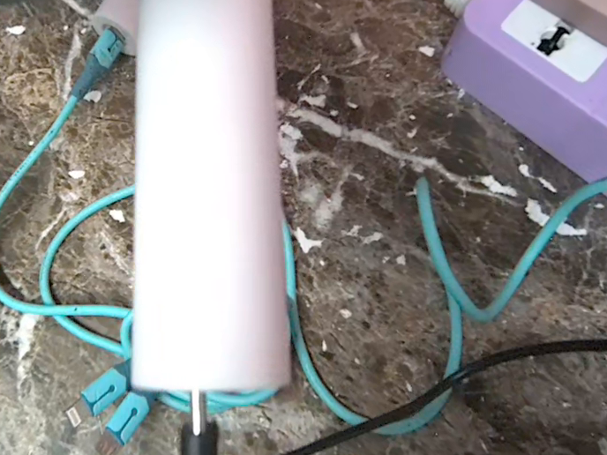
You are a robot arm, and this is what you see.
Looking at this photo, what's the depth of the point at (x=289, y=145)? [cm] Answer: Approximately 24.2 centimetres.
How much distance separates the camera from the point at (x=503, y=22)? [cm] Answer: I'd estimate 22.6 centimetres.
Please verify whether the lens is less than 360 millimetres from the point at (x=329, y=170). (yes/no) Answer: yes
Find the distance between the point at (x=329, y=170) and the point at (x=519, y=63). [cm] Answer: I'd say 7.5 centimetres.
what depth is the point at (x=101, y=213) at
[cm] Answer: 23.0 centimetres.
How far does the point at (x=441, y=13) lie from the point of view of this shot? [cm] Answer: 26.3 centimetres, roughly.
